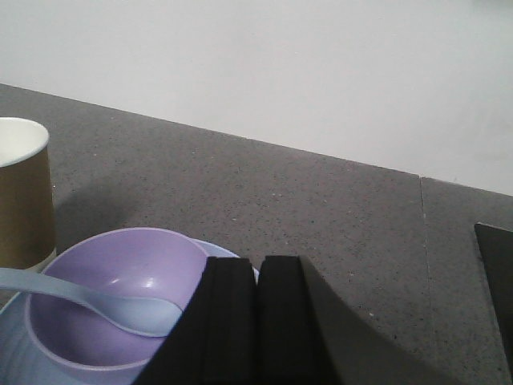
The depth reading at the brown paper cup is 34.3 centimetres.
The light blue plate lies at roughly 29.1 centimetres from the camera.
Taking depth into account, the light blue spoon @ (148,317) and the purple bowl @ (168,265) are 4.6 centimetres apart.
